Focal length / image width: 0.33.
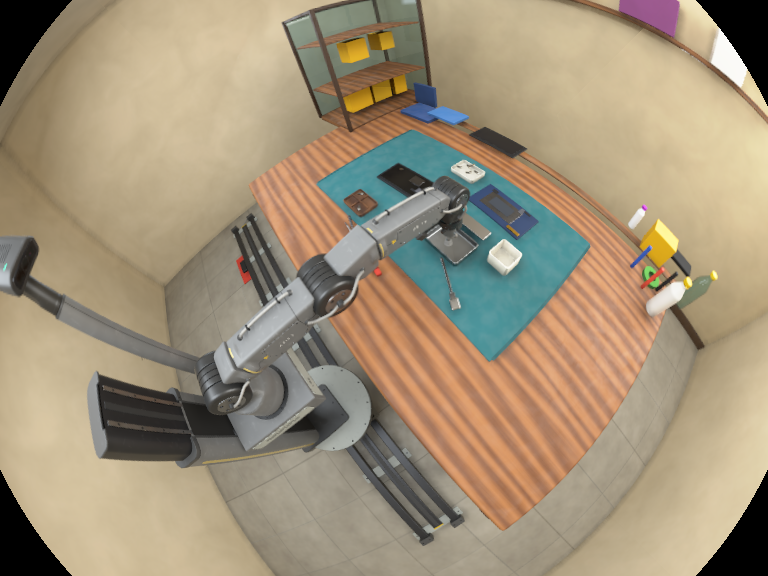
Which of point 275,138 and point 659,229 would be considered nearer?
point 659,229

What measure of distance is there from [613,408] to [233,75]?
2.918 m

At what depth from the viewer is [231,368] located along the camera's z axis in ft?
1.361

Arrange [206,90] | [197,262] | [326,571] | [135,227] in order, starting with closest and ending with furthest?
1. [326,571]
2. [206,90]
3. [135,227]
4. [197,262]

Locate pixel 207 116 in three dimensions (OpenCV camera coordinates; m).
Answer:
(-1.454, -1.413, 1.415)

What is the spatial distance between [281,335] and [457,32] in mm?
2378

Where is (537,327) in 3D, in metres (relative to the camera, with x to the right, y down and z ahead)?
(0.447, 0.115, 0.648)

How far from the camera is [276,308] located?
0.452 m

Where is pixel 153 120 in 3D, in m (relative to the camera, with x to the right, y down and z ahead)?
(-1.808, -1.313, 1.100)

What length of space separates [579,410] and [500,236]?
0.610 meters

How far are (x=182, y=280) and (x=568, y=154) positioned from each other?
3663 millimetres

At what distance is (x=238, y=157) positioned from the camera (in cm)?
187.9

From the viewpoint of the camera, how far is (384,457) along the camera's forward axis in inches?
45.63

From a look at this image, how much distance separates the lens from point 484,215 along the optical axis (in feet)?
2.767

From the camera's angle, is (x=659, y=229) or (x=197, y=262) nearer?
(x=659, y=229)

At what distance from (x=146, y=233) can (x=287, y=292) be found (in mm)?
2477

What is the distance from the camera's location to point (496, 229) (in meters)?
0.809

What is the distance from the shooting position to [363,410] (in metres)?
1.091

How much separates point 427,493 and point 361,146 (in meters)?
1.837

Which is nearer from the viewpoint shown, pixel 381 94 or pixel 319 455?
pixel 319 455

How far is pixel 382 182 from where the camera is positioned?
1.008 m

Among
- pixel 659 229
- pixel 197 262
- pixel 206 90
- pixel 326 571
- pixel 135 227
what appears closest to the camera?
pixel 659 229

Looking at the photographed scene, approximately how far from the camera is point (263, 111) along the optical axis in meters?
1.709
